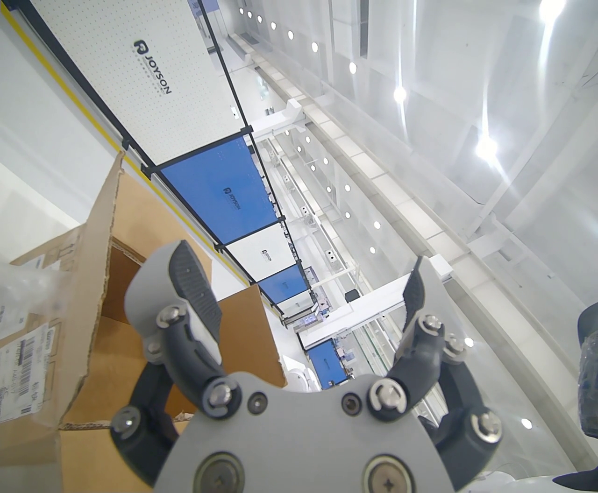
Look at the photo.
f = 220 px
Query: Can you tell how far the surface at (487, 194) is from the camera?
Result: 428.8 centimeters
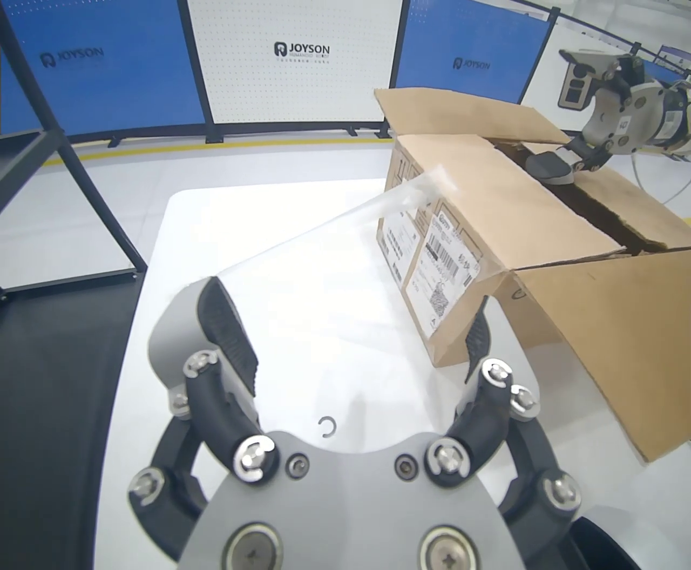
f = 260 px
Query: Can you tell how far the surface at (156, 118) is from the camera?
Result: 186.5 centimeters
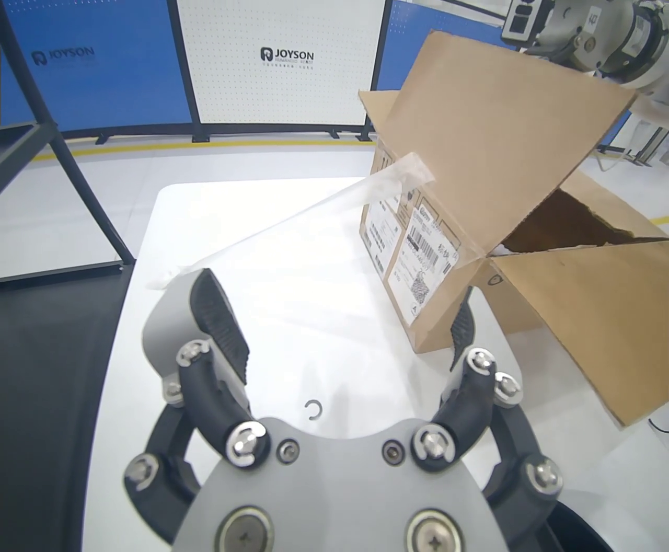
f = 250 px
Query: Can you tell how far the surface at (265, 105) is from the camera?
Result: 207.4 centimeters
